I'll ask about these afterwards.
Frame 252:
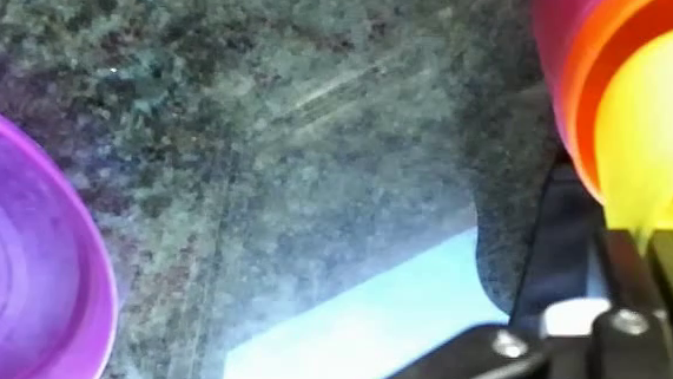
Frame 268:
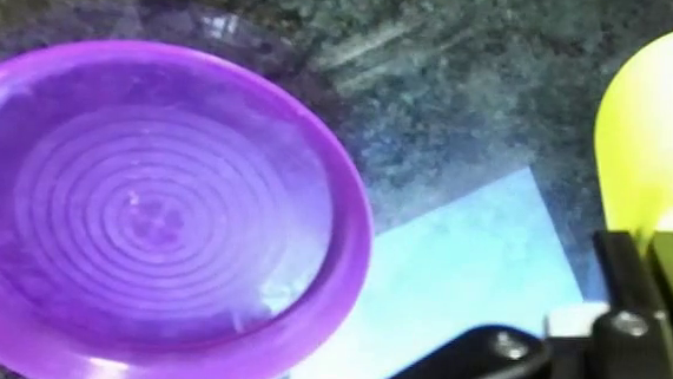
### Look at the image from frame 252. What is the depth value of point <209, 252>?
358 millimetres

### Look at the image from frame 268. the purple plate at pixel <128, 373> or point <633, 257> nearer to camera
point <633, 257>

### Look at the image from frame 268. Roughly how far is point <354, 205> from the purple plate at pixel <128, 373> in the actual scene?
141 millimetres

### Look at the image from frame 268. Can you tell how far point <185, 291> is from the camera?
416 millimetres

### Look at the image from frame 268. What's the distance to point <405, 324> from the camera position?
438 millimetres

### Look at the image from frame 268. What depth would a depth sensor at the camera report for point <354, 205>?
380 millimetres

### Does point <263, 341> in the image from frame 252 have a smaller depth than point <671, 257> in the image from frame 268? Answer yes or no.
no

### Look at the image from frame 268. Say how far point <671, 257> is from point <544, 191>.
253 millimetres

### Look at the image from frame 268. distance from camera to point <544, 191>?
397 millimetres

